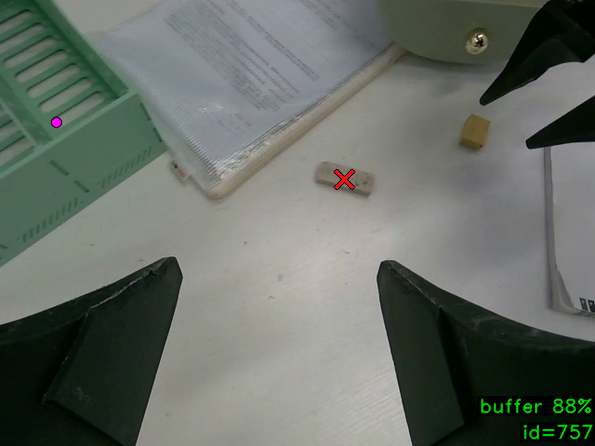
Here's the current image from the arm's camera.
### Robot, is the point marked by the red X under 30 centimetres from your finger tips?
yes

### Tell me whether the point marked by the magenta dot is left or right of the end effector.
left

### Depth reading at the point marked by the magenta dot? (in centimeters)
36.5 centimetres

